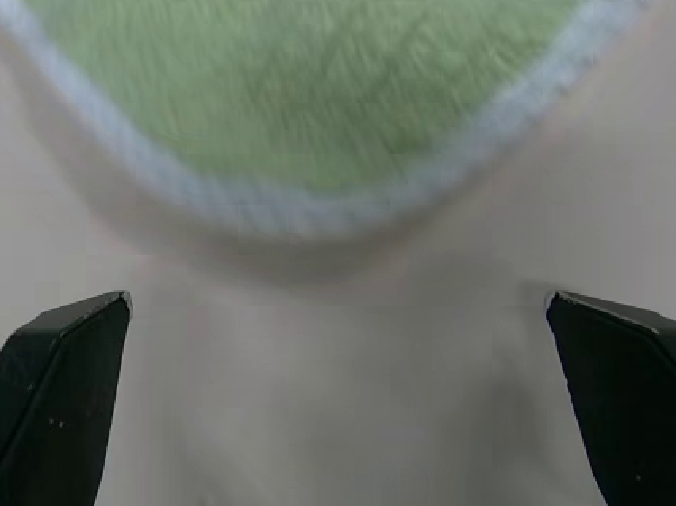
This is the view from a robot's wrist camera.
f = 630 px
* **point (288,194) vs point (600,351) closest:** point (600,351)
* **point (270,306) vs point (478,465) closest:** point (478,465)
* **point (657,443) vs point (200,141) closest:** point (657,443)
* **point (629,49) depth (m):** 0.12
